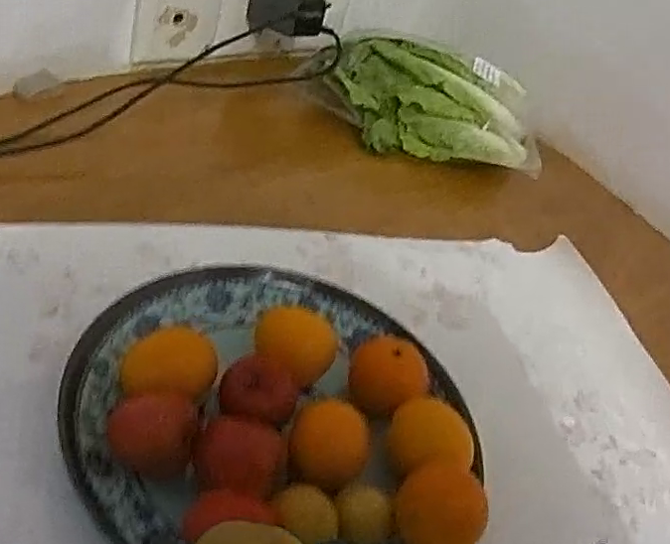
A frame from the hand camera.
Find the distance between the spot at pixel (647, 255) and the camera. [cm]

Approx. 57.2 centimeters

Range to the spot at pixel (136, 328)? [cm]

Approx. 25.3 centimeters

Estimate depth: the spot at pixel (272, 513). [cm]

Approx. 18.3 centimeters

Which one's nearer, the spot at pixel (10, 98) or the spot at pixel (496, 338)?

The spot at pixel (496, 338)

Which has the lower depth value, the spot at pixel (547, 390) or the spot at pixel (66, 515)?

The spot at pixel (66, 515)

